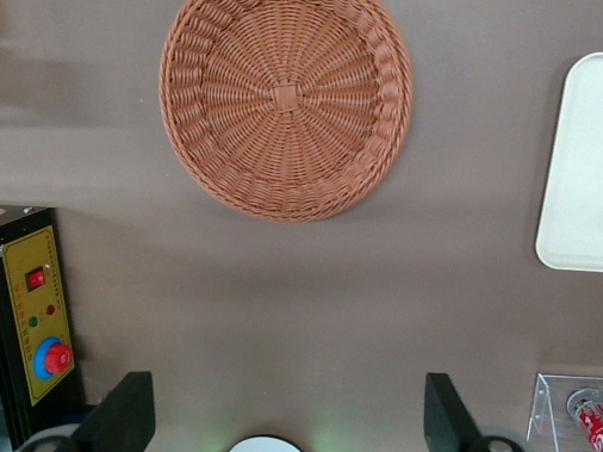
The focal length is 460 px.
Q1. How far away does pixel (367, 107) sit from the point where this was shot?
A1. ~56.1 centimetres.

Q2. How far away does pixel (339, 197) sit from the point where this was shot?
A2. ~55.7 centimetres.

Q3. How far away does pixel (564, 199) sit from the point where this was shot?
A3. ~56.3 centimetres.

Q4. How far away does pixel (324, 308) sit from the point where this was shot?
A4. ~65.5 centimetres.

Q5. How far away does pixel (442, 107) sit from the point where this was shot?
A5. ~55.5 centimetres.

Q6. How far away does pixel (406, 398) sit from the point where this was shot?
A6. ~67.8 centimetres.

